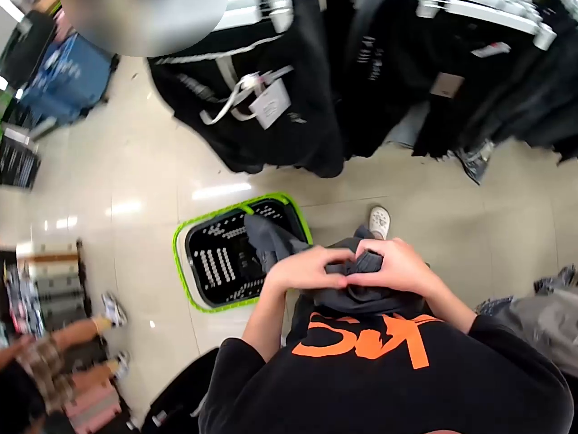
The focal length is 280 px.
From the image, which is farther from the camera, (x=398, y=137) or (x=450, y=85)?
(x=398, y=137)

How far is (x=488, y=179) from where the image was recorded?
4.166 ft

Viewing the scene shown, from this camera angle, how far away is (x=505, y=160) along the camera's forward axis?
1211 mm

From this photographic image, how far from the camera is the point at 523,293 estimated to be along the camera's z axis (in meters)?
1.124

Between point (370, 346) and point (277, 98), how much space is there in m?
0.497

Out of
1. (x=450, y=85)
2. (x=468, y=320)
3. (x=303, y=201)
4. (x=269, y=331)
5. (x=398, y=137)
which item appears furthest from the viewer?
(x=303, y=201)

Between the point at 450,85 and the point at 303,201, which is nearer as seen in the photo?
the point at 450,85

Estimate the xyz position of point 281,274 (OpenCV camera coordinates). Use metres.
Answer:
(-0.012, 0.081, 0.394)

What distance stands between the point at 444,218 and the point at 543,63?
97.9 cm

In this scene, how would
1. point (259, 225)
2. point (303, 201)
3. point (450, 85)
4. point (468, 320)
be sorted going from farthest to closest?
point (303, 201) → point (259, 225) → point (450, 85) → point (468, 320)

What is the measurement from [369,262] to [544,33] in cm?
58.1

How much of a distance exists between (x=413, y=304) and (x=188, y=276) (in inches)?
37.90

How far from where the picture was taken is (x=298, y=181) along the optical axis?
154.1 centimetres

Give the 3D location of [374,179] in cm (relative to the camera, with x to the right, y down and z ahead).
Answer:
(45.1, -20.1, 142.1)

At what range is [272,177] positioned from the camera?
1.537 m

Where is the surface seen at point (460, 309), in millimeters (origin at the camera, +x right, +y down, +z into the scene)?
(236, 135, 322)

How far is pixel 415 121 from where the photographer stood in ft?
3.732

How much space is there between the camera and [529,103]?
71.4 centimetres

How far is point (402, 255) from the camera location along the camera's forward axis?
1.105 feet

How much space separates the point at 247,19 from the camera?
0.368 metres

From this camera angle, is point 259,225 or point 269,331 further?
point 259,225

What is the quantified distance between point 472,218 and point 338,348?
1312 millimetres

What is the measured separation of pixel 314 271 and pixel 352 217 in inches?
46.89
